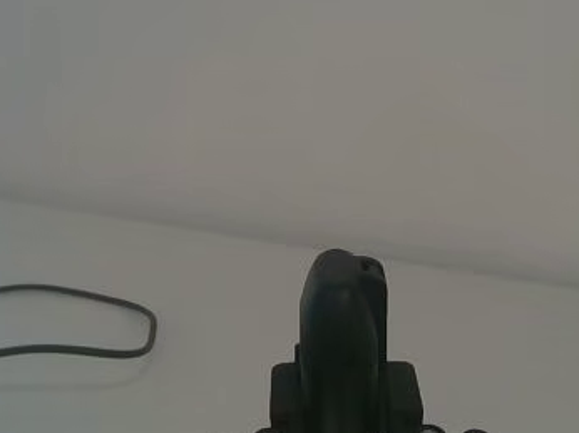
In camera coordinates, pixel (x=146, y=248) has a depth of 604mm.
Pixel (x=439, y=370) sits 444mm from the camera.
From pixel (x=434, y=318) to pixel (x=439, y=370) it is 62mm.
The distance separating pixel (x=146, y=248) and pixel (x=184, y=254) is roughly 39mm.
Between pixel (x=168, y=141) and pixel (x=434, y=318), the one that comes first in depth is pixel (x=434, y=318).
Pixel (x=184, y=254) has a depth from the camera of 592mm.
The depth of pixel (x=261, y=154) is 628mm.
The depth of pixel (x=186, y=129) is 645mm.
